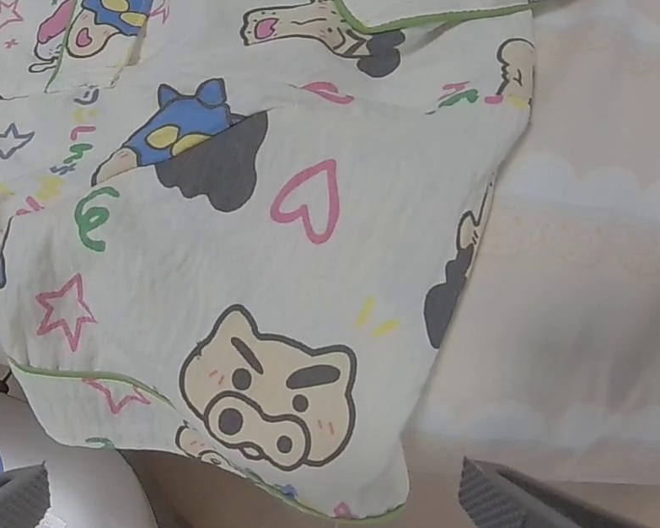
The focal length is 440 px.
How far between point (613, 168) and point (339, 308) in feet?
0.35

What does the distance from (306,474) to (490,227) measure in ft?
0.29

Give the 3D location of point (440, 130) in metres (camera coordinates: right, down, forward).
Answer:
(0.033, -0.038, 0.125)

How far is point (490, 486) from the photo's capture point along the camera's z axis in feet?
0.28

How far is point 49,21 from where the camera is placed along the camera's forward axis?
0.16m

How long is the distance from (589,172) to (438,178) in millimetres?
59

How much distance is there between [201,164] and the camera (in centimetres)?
12.7

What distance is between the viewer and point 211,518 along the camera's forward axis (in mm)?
479

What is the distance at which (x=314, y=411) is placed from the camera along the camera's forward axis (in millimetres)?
115

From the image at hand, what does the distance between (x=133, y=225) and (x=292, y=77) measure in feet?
0.23

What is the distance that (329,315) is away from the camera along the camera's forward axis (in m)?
0.12

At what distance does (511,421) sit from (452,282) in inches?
2.02

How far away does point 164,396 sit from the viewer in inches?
4.82

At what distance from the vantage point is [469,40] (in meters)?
0.14

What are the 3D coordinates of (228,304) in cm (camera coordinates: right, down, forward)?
(-2.8, 1.1, 11.9)

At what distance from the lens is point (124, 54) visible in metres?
0.15

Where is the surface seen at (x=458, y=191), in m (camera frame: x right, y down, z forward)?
(0.036, -0.020, 0.122)

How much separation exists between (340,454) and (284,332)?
1.43 inches

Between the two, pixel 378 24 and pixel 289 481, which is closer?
pixel 289 481
